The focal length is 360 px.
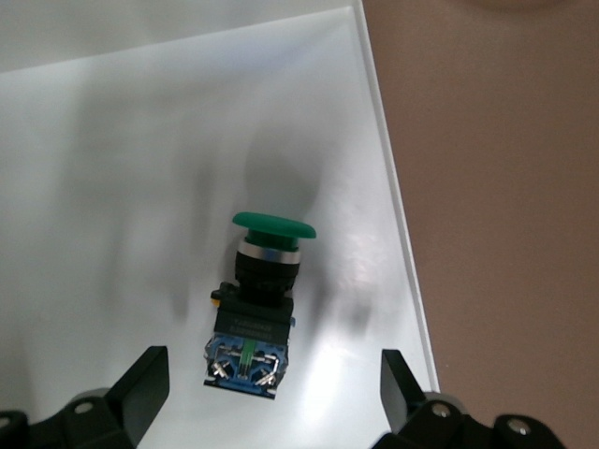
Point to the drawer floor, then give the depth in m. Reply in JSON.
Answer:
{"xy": [112, 187], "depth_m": 0.197}

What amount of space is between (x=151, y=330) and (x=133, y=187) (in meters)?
0.079

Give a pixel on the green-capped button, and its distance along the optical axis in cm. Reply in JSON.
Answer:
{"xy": [257, 299], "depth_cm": 16.9}

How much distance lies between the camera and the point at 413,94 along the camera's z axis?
0.260 meters

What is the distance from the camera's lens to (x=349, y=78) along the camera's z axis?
0.198 meters

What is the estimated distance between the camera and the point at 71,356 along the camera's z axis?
0.197 m

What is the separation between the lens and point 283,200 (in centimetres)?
19.8

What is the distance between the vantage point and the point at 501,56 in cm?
25.9

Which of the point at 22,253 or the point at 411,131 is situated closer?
the point at 22,253

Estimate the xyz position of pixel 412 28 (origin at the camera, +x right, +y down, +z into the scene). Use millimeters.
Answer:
(80, -143, 259)

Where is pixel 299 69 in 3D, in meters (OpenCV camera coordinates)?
(-0.001, -0.086, 0.198)

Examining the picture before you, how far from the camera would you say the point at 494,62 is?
259mm

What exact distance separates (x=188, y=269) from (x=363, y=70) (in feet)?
0.480

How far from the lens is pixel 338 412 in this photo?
0.648 feet

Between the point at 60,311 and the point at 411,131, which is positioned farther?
the point at 411,131

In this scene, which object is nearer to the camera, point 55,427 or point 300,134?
point 55,427

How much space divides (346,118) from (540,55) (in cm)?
17.2

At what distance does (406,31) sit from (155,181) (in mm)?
204

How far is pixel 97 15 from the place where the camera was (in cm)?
17.1
